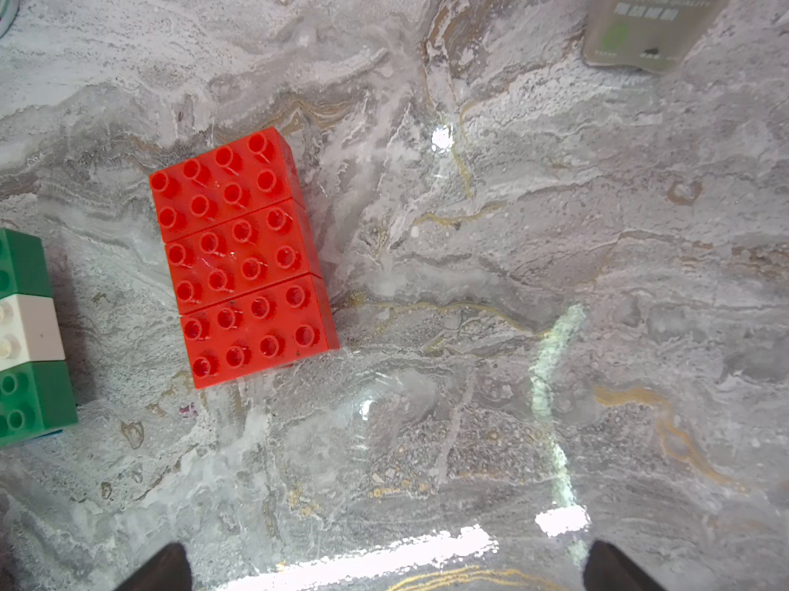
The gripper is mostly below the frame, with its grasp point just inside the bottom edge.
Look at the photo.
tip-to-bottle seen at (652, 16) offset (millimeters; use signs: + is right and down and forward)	+103, -121, +133
